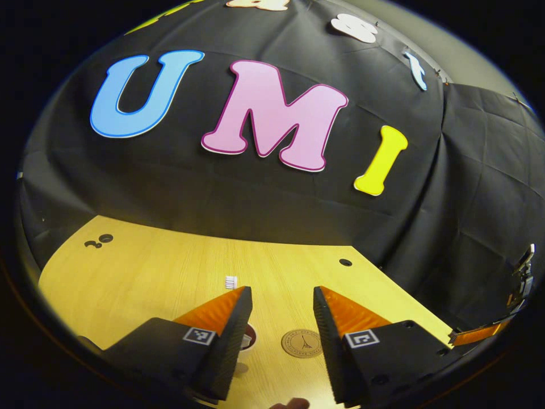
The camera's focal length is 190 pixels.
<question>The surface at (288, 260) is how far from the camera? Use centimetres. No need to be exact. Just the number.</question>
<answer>56</answer>
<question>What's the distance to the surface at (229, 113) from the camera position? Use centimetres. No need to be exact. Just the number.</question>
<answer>40</answer>
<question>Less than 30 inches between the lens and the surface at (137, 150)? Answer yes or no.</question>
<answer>yes</answer>
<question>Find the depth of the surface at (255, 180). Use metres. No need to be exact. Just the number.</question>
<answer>0.51</answer>
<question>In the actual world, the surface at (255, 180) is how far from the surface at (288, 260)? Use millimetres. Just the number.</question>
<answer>303</answer>
